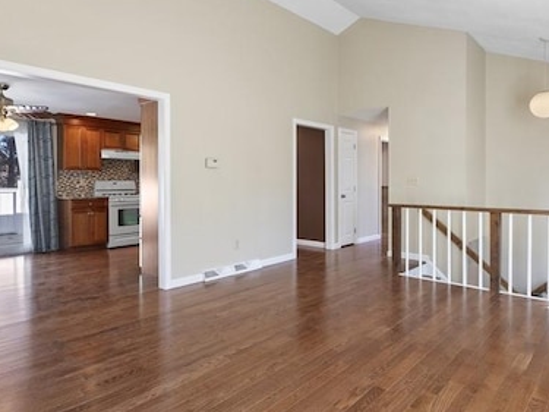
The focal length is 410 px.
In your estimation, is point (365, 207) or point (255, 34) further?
point (365, 207)

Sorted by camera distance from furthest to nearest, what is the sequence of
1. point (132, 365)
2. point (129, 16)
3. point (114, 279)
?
1. point (114, 279)
2. point (129, 16)
3. point (132, 365)

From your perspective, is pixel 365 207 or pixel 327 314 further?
pixel 365 207

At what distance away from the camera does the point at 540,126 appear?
6.03m

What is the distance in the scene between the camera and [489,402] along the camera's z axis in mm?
2239

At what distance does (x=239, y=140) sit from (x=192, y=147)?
0.76m

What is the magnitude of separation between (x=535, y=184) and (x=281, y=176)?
3833mm

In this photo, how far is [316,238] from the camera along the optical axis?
730cm

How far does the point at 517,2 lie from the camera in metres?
3.83

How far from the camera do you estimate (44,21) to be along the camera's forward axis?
3.53 metres

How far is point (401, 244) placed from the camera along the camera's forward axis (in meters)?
6.03

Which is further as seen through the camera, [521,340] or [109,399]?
[521,340]

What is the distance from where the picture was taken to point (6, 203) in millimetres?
7144

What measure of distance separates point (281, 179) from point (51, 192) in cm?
418

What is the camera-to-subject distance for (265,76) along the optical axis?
5.68 metres

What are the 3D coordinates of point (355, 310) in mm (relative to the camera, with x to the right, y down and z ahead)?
(748, 950, 3848)

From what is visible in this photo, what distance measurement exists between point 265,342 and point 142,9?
3.47m

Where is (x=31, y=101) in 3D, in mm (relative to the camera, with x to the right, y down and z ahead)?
(-3739, -1616, 6452)

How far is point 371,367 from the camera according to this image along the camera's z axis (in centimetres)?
269

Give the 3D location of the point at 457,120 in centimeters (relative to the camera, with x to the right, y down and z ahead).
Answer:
(260, -121, 574)

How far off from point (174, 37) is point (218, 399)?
375cm

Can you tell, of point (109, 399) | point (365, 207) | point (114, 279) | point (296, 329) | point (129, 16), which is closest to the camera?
point (109, 399)

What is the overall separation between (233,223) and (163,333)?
219cm
